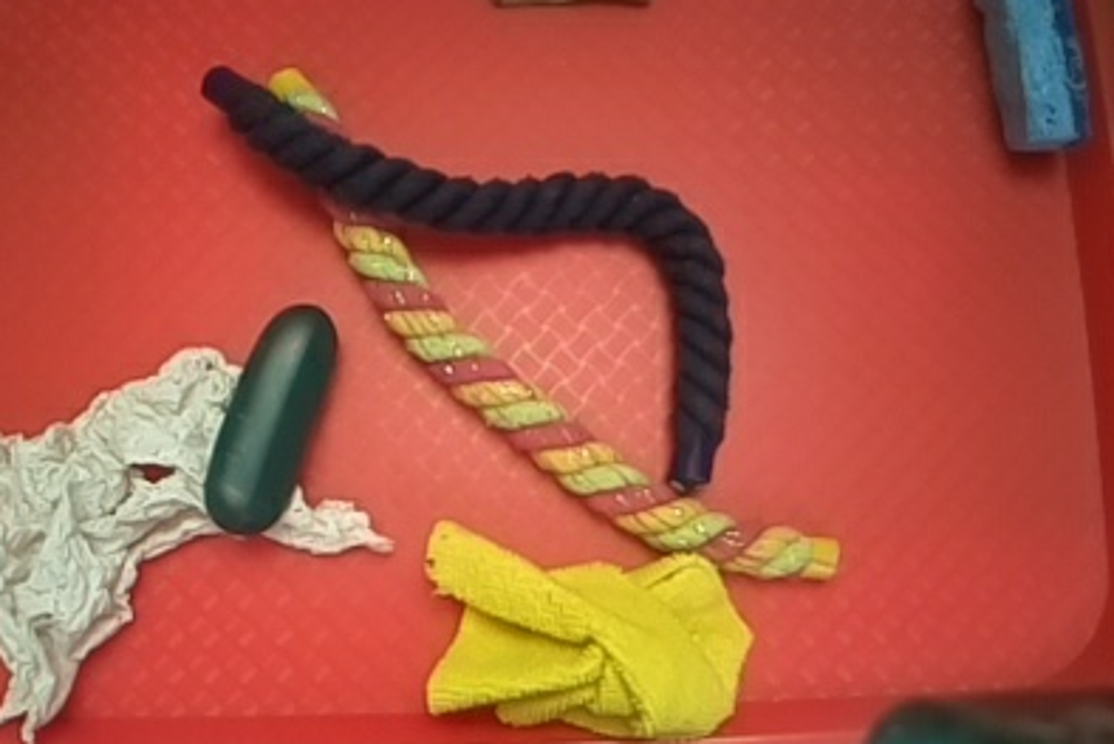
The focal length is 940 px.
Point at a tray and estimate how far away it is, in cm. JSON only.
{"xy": [906, 386], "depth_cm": 30.5}
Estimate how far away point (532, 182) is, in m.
0.286
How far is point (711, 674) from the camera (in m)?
0.274
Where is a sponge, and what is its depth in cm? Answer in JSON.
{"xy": [1030, 46], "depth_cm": 28.7}
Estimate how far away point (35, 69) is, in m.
0.311
